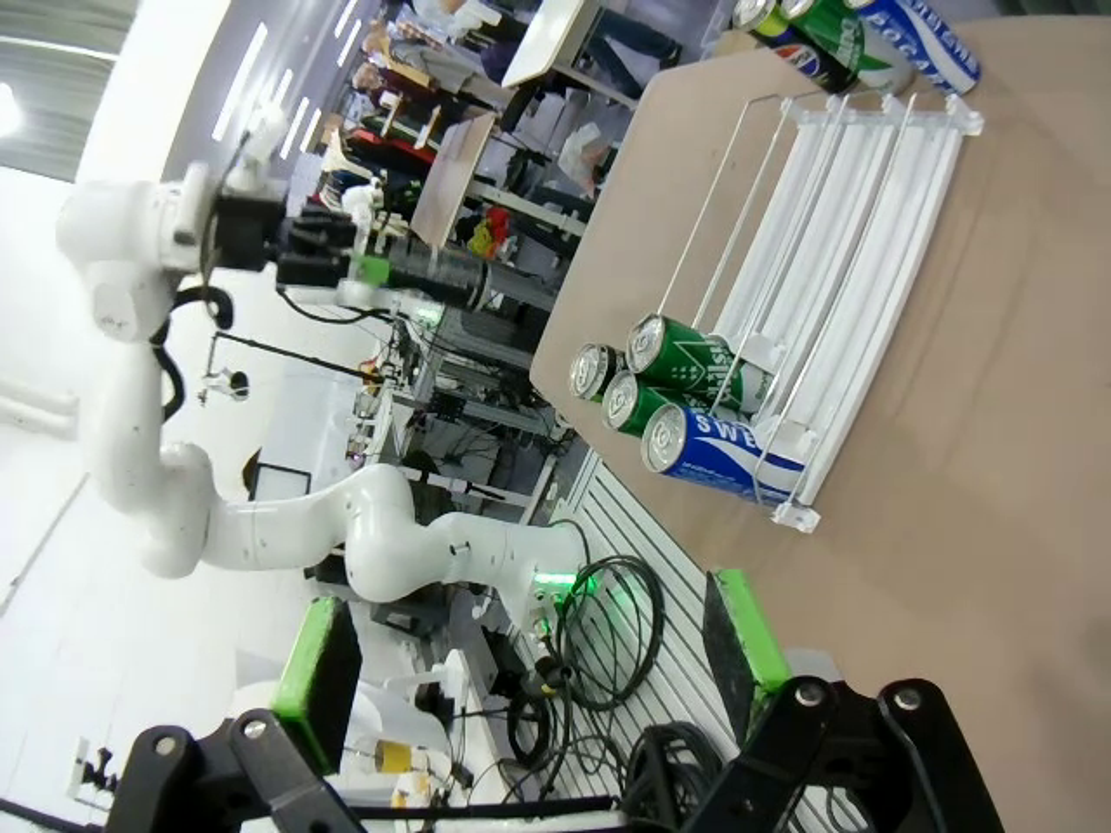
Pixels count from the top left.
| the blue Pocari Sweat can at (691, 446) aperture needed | 5.0 centimeters. |
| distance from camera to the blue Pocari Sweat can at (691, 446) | 43.4 centimeters. |
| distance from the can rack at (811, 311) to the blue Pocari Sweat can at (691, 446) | 20.2 centimeters. |
